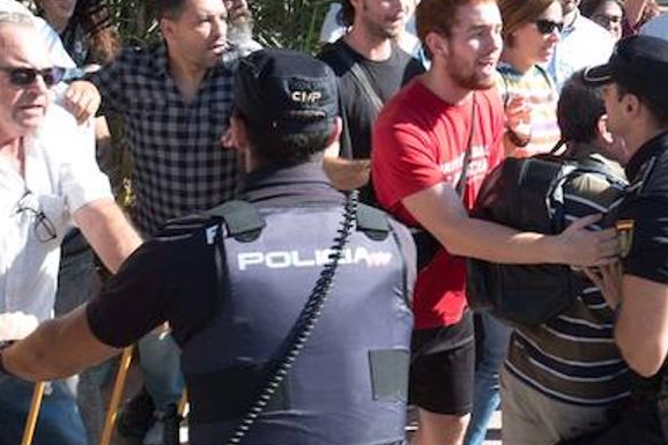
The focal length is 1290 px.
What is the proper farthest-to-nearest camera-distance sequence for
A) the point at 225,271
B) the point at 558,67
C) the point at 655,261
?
the point at 558,67 > the point at 655,261 > the point at 225,271

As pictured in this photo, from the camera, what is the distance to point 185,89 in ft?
15.3

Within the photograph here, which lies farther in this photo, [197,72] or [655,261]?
[197,72]

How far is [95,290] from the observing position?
16.6ft

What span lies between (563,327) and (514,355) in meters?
0.23

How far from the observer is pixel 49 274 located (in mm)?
3819

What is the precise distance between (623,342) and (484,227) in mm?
592

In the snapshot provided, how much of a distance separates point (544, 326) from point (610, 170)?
0.47 m

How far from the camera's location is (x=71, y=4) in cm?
590

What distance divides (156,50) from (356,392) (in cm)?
243

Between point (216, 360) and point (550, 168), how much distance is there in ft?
4.15

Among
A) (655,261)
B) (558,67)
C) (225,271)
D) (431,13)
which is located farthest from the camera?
(558,67)

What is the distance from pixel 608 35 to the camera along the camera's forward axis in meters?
6.41

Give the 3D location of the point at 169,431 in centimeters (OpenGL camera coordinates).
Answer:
(-35, -45, -282)

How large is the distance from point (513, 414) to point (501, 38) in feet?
4.30

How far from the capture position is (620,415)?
3.46m

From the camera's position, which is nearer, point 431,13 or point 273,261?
point 273,261

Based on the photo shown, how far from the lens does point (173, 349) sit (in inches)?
198

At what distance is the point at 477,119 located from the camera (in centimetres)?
428

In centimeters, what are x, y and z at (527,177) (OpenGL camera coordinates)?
(53, 12, -350)

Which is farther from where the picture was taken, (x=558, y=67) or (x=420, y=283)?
(x=558, y=67)

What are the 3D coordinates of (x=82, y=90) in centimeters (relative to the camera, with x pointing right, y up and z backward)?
(-83, 44, -445)

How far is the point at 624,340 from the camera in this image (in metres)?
3.19
